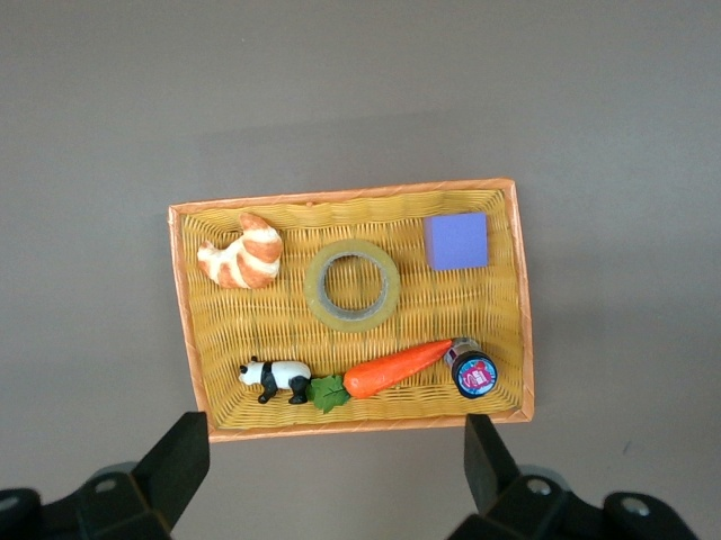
If the gripper must move away from the croissant, should it shift left or right in this view?
a) left b) right
b
Is the basket at [231, 325]'s pixel x-coordinate less than half the image width?
a) yes b) no
a
If the camera image were accidentally flipped horizontally once, which side of the gripper would the croissant be on, left or right?
a) left b) right
b
